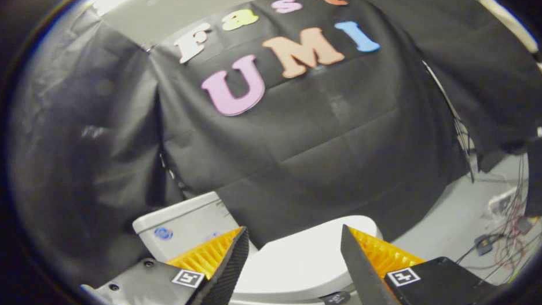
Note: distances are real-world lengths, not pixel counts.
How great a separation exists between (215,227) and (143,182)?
1.199ft

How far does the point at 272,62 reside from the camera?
79.2 cm

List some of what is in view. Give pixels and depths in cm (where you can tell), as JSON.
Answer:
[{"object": "closed toilet lid", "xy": [296, 262]}, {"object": "tank", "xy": [184, 225], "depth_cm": 44.5}]

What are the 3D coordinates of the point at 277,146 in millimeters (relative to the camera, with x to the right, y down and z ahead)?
(27, -26, 783)

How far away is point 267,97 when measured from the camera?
80.1 centimetres

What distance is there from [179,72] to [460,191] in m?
1.727

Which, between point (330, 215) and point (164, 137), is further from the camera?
point (164, 137)

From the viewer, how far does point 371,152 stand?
0.710 m

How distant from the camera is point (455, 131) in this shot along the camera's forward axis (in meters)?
0.660

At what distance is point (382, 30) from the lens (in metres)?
0.706

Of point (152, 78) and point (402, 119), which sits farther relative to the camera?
point (152, 78)

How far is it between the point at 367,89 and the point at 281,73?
399 millimetres

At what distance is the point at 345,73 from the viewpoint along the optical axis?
0.744 meters

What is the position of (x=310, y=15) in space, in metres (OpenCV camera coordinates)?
(0.176, -0.880, 0.778)

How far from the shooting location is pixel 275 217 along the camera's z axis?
77.9 cm

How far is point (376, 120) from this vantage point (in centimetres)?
70.9

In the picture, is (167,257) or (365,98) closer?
(167,257)

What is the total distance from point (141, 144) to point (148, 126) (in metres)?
0.123
